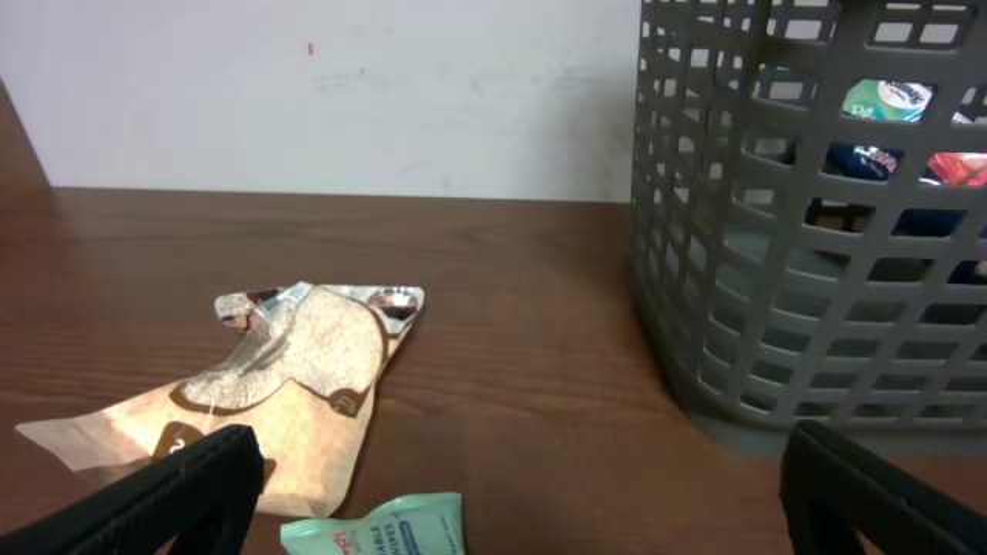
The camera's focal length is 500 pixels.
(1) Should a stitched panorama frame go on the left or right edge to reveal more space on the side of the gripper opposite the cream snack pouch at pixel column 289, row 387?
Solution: right
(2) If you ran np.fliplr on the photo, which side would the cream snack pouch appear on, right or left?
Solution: right
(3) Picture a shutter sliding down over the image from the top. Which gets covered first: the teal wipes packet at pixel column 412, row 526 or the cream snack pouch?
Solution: the cream snack pouch
